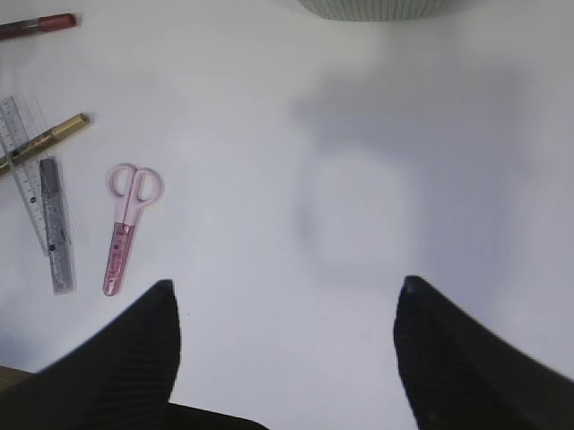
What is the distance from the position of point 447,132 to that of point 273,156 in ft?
0.482

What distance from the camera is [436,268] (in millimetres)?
358

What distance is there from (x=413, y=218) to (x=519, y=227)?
7.9 cm

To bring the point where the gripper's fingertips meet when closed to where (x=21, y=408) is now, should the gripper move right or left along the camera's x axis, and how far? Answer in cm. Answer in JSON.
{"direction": "left", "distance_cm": 3.8}

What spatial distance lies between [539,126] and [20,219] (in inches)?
18.92

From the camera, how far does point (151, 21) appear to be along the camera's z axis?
0.422 meters

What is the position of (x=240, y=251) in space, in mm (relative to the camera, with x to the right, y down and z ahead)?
(-43, 48, 394)

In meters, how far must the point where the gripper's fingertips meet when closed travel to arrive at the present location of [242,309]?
0.284

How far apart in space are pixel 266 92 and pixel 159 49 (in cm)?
11.5

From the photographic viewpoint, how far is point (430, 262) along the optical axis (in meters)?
0.359

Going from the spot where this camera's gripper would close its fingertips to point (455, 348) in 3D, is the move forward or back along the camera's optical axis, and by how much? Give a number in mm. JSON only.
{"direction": "back", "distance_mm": 37}

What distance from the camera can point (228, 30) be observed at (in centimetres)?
40.4

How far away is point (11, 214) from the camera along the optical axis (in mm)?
447

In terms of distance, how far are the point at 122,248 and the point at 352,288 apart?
0.216m

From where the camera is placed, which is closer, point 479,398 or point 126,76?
point 479,398

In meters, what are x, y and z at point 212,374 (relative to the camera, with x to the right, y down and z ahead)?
(-0.069, 0.159, 0.396)

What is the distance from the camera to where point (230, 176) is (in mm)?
399

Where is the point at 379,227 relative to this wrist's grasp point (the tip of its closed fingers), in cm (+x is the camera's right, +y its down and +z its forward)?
(7.8, -0.1, 24.8)

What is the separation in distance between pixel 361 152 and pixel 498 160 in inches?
4.19

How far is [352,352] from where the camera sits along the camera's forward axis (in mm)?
370

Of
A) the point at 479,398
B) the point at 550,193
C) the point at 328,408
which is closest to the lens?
the point at 479,398

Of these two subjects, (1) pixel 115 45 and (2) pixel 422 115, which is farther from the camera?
(1) pixel 115 45

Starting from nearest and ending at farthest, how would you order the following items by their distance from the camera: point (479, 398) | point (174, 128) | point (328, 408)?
point (479, 398) → point (328, 408) → point (174, 128)

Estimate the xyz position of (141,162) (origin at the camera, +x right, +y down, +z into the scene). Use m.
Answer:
(-0.140, -0.034, 0.419)

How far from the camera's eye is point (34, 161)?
1.439 feet

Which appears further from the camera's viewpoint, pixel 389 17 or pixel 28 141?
pixel 28 141

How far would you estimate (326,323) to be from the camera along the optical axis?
1.233ft
